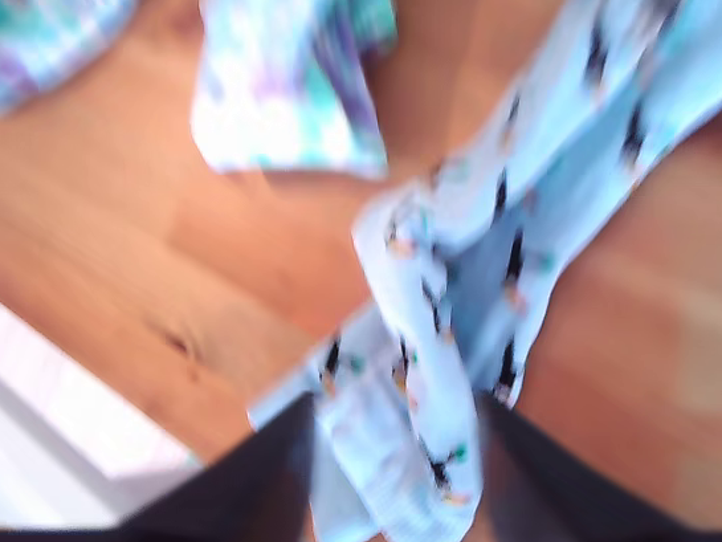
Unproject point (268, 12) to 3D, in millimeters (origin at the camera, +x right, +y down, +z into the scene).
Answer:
(-38, -106, 252)

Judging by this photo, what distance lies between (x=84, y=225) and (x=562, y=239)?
10.75 inches

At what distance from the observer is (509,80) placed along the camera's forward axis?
10.21 inches

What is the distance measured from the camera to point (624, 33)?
0.674 feet

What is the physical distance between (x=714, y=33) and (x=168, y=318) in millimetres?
281

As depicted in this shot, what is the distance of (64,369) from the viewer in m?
0.358

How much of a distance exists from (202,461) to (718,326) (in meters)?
0.248

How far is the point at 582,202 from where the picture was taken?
225 mm

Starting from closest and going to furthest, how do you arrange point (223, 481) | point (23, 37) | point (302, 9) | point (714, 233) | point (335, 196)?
point (223, 481), point (714, 233), point (302, 9), point (335, 196), point (23, 37)

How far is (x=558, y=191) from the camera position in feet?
0.743

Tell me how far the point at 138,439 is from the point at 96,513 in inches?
1.66

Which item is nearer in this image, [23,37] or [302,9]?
[302,9]

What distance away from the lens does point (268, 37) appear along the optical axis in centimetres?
25.1

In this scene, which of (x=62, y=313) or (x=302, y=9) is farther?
(x=62, y=313)

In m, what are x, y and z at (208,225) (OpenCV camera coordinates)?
(-0.081, -0.024, 0.322)

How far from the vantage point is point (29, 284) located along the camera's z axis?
37.5cm

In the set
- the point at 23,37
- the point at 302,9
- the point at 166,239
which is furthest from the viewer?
the point at 23,37

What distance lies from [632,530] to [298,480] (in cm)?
6.0

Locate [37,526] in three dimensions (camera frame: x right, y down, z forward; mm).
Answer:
(-173, 137, 326)

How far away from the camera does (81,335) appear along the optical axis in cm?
35.4

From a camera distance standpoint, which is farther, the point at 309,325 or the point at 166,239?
the point at 166,239

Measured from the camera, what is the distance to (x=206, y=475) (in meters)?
0.094

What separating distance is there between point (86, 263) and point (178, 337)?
0.079 metres
